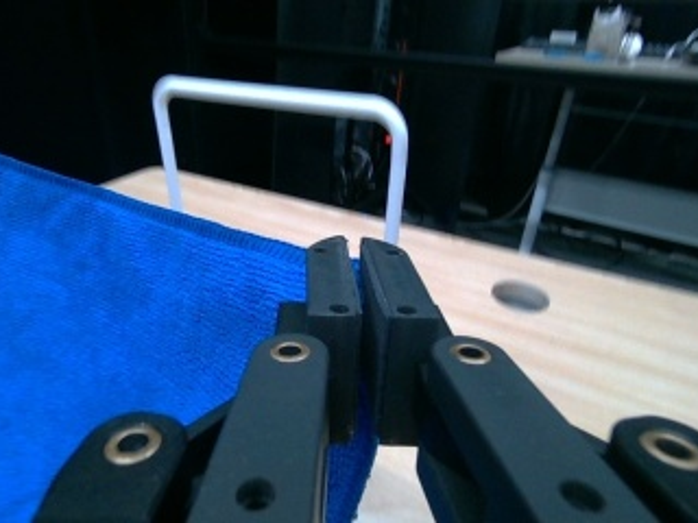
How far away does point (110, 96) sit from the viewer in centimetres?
133.3

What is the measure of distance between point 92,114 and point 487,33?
1.16 meters

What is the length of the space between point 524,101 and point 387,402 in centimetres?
200.4

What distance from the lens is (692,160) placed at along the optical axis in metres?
1.71

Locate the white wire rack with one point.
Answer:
[278,99]

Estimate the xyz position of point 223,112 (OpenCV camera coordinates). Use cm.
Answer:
(-42.1, -50.1, 155.8)

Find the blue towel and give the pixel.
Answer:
[38,303]

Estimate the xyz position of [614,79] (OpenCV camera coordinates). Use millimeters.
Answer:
(502, -347, 936)

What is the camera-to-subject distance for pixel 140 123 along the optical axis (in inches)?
56.55

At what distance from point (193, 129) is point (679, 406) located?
1490 mm

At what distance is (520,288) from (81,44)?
1.32 meters

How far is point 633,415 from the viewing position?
1.060 feet

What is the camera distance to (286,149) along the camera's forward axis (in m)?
1.57

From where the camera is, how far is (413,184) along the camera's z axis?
6.761ft

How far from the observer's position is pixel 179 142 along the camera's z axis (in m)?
1.50

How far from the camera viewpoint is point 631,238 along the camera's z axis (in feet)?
6.33

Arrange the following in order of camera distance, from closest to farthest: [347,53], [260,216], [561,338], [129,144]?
[561,338], [260,216], [347,53], [129,144]

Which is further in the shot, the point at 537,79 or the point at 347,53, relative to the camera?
the point at 347,53

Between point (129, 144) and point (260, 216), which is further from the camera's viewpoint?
point (129, 144)
